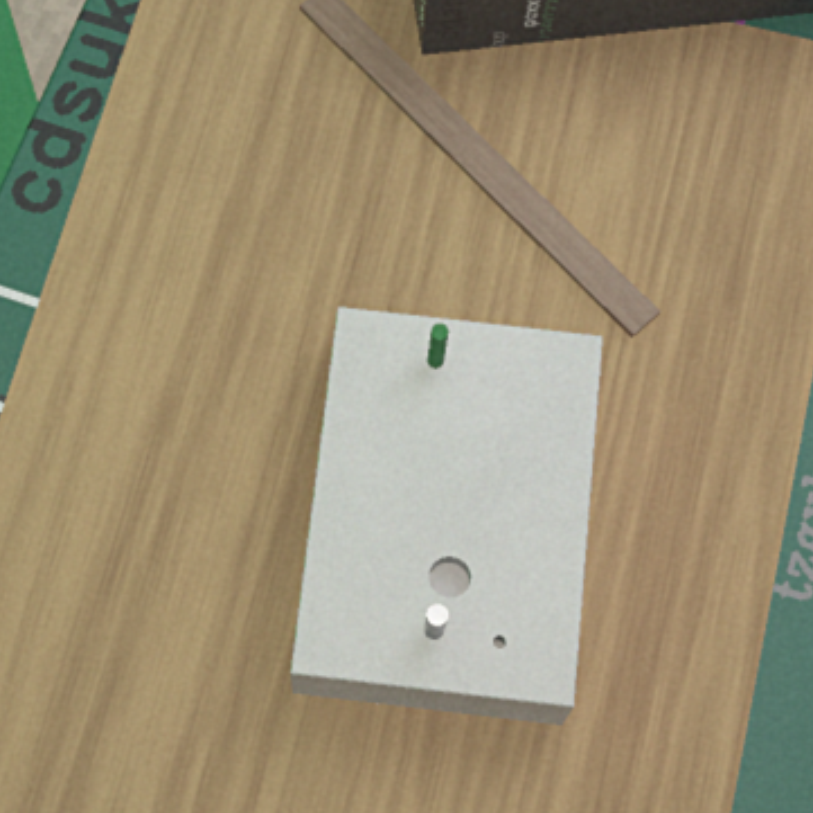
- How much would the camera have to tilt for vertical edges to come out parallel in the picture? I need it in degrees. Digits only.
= 70
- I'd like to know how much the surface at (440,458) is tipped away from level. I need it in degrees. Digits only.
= 0
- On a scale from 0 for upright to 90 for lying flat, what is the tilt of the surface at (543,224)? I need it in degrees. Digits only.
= 89
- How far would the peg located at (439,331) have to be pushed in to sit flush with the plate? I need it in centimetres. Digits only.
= 3
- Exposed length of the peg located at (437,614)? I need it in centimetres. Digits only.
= 2
